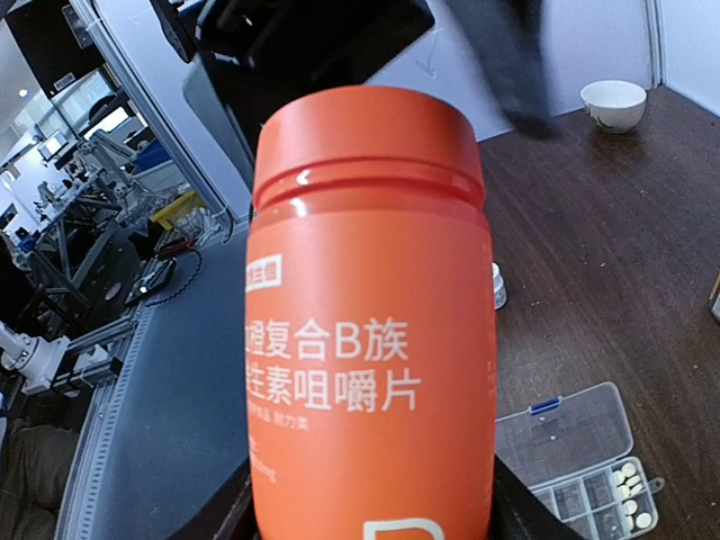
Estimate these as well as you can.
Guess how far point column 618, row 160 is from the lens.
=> Point column 618, row 160 sits about 48 cm away.
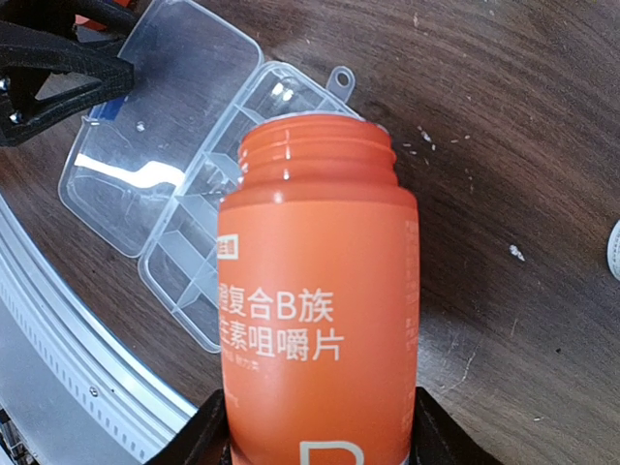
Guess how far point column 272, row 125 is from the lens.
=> Point column 272, row 125 sits about 7 cm away.
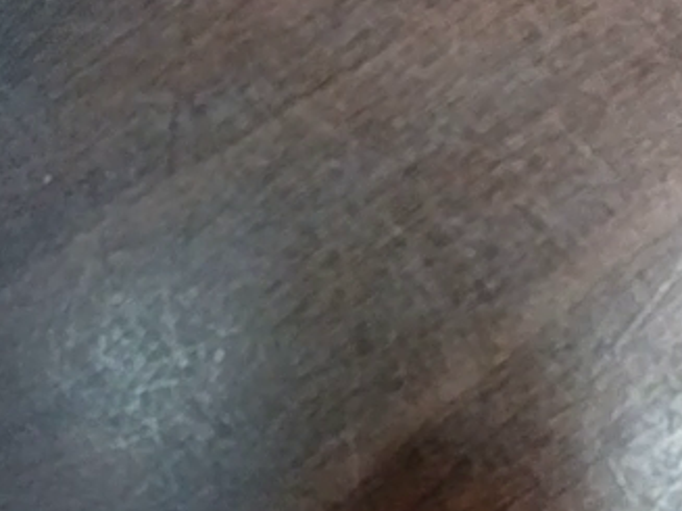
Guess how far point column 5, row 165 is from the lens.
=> Point column 5, row 165 sits about 9 cm away.
